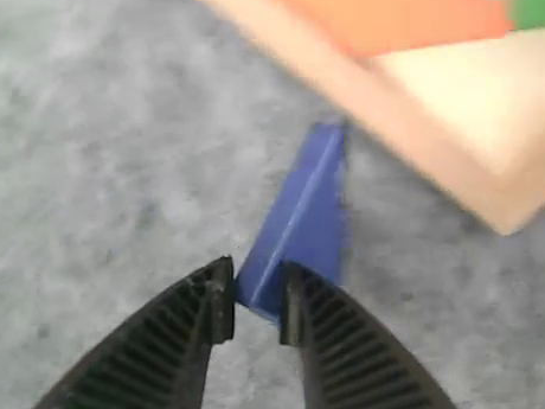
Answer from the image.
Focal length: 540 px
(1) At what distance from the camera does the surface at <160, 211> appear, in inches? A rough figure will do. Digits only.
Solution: 5
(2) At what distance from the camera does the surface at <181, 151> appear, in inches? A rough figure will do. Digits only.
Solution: 5
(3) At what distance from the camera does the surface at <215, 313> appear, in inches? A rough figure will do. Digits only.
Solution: 4
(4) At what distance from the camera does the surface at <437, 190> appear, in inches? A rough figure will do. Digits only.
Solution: 6
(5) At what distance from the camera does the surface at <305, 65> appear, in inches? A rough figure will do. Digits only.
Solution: 5
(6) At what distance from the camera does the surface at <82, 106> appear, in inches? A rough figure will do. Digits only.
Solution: 5
